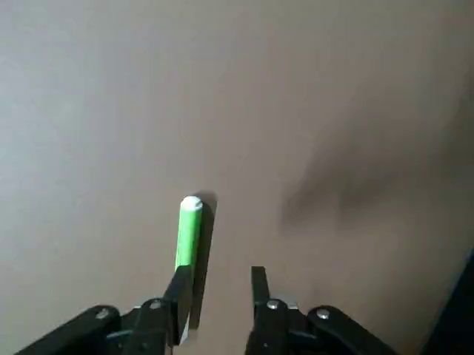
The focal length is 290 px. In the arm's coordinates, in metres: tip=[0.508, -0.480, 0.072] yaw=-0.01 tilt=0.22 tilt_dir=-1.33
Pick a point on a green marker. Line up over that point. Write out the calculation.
Green marker: pixel (189, 237)
Where the gripper would land: (222, 223)
Gap right in the image ≈ -0.024 m
Gap up in the image ≈ -0.005 m
Image right, in the arm's axes = (cos(yaw), sin(yaw)) = (cos(-0.01), sin(-0.01)) = (1.000, -0.010)
Image up, in the arm's axes = (-sin(yaw), cos(yaw)) = (0.010, 1.000)
Move = gap right × image right + gap up × image up = -0.024 × (1.000, -0.010) + (-0.005) × (0.010, 1.000) = (-0.024, -0.005) m
Goal = tip + move = (0.508, -0.480) + (-0.024, -0.005) = (0.484, -0.485) m
Length of the move = √((-0.024)² + (-0.005)²) = 0.025 m
Lined up before moving (within 0.02 m)? 0.025 ≥ 0.02, so no
